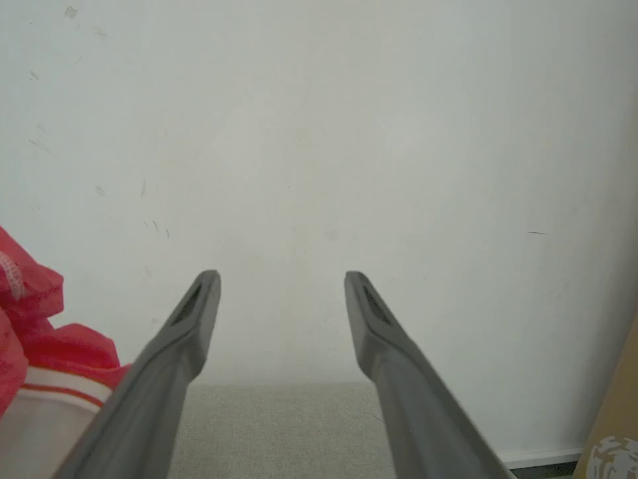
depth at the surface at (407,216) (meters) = 0.556
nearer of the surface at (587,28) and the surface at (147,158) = surface at (147,158)
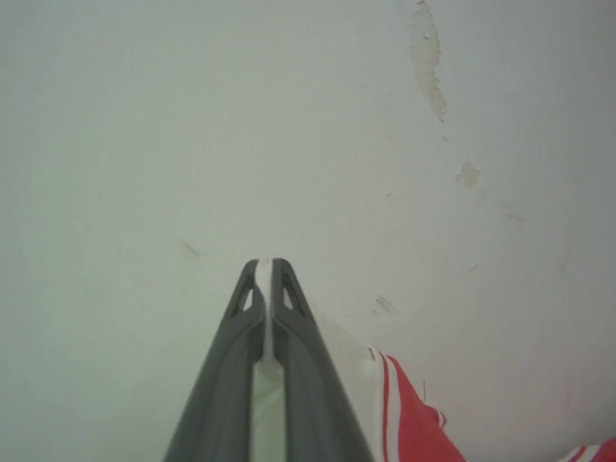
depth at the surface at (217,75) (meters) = 0.189
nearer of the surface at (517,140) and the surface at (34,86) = surface at (34,86)
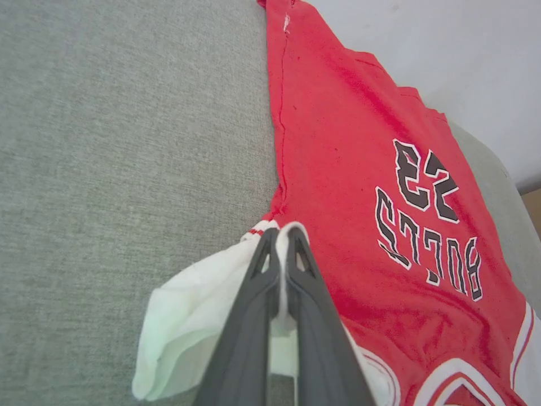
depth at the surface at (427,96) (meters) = 0.591
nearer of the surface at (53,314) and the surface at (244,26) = surface at (53,314)
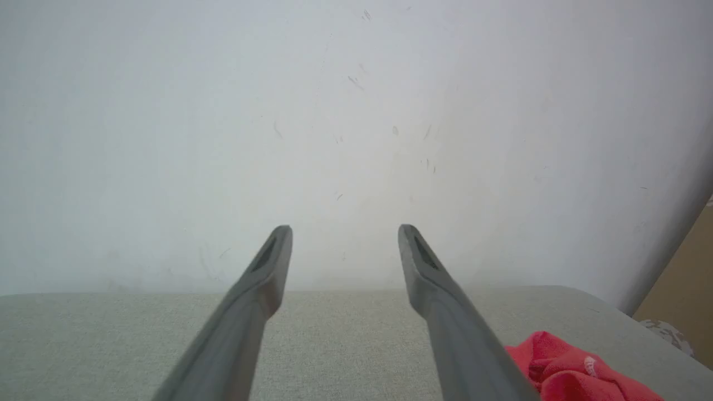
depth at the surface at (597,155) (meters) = 0.601
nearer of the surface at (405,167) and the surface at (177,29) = surface at (177,29)
